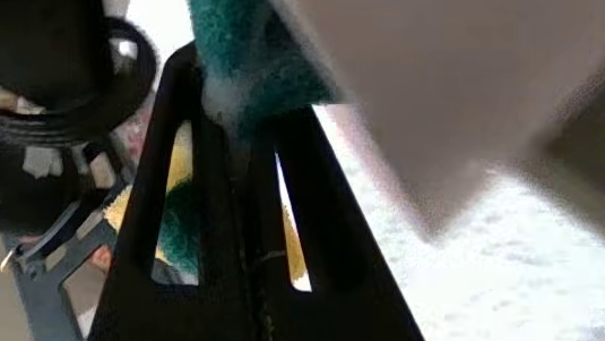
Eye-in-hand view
distance camera the point at (x=480, y=258)
Options: 418 millimetres | 271 millimetres
=> 271 millimetres
distance camera the point at (x=552, y=184)
Options: 421 millimetres | 250 millimetres
=> 250 millimetres
distance camera the point at (x=545, y=186)
Options: 176 millimetres | 249 millimetres
=> 249 millimetres
distance camera the point at (x=577, y=322)
Options: 461 millimetres | 132 millimetres | 247 millimetres | 863 millimetres
=> 247 millimetres
